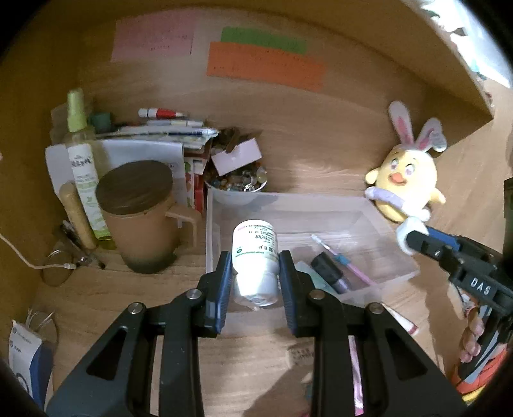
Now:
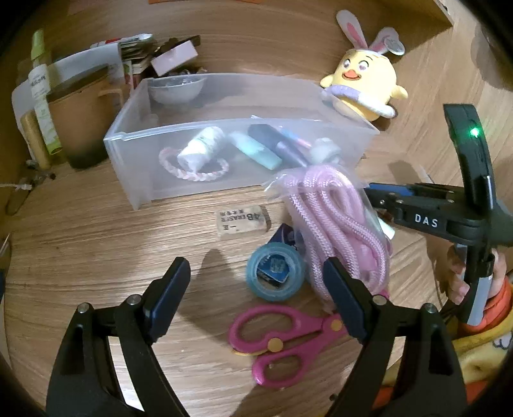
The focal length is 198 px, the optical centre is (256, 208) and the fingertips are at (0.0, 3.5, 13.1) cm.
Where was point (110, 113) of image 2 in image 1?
[176, 231]
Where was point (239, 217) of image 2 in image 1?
[306, 356]
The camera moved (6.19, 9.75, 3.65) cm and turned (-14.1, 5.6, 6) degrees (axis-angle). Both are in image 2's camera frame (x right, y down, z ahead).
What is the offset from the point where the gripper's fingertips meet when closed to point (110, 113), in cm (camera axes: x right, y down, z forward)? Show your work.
Match in image 1: (176, 231)
Lens distortion: too large to triangulate
Estimated depth ≈ 17.2 cm
Right of the camera ≈ -17.9 cm
Down from the camera ≈ -11.7 cm
Offset = (right, down, depth) − fingertips = (-17.9, -11.7, 17.2) − (0.0, 3.5, 13.1) = (-17.9, -15.2, 4.1) cm
Between the fingers? no
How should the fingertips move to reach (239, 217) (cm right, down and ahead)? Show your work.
Match in image 1: (306, 356)
Lens distortion: too large to triangulate
Estimated depth ≈ 16.0 cm
Right of the camera = (x − centre x) × depth ÷ focal length = (239 − 256) × 16.0 ÷ 198 = -1.4 cm
Down from the camera = (y − centre y) × depth ÷ focal length = (217 − 208) × 16.0 ÷ 198 = 0.7 cm
Offset = (right, down, depth) − fingertips = (-1.4, 0.7, 16.0) − (0.0, 3.5, 13.1) = (-1.4, -2.8, 2.9) cm
Between the fingers? no
